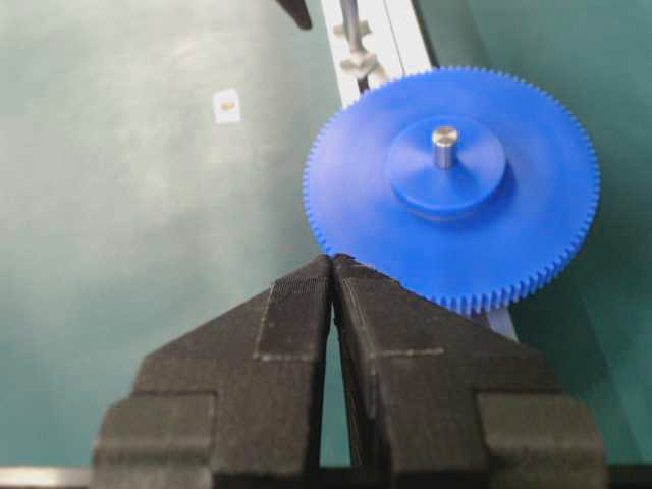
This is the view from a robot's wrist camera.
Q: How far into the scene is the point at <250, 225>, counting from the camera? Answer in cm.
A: Somewhere near 40.7 cm.
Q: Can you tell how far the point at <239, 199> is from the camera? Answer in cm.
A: The camera is 41.9 cm from the point at <239, 199>.
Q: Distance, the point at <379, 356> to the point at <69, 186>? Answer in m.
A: About 0.402 m, straight-line.
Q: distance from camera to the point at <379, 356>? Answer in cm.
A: Somewhere near 9.5 cm.
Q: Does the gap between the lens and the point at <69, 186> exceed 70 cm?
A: No.
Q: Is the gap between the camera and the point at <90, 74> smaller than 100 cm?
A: Yes.
